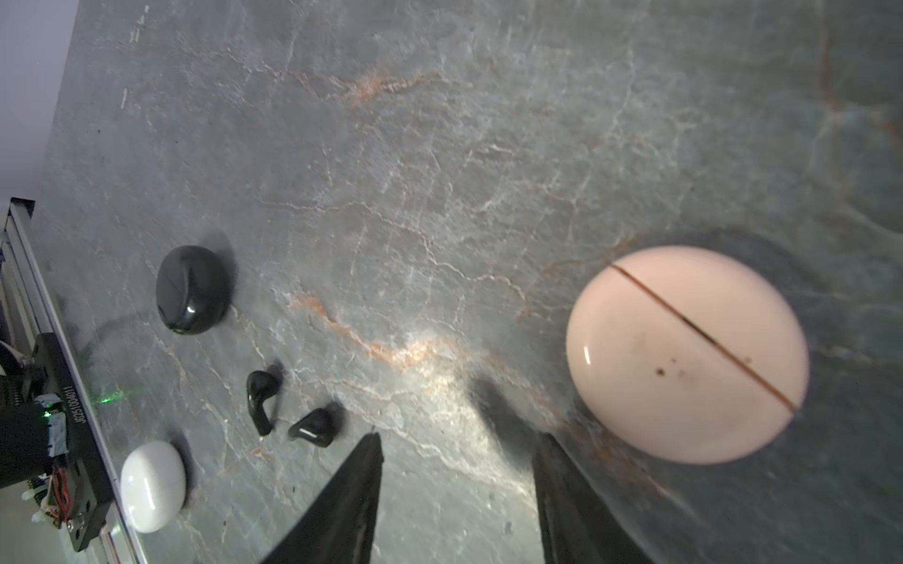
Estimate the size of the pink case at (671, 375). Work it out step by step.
Actual size: about 4.9 cm
Opposite edges: (622, 440), (752, 269)
Size in pixels = sqrt((752 - 622)^2 + (440 - 269)^2) = 215 px
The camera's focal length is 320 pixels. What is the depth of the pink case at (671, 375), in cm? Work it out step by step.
Depth = focal length * actual size / size in pixels = 320 * 4.9 / 215 = 7.3 cm
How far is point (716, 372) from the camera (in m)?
0.07
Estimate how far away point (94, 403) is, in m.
0.28
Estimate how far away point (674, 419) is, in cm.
7.6
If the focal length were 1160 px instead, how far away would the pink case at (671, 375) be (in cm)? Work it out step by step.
Depth = focal length * actual size / size in pixels = 1160 * 4.9 / 215 = 26.4 cm
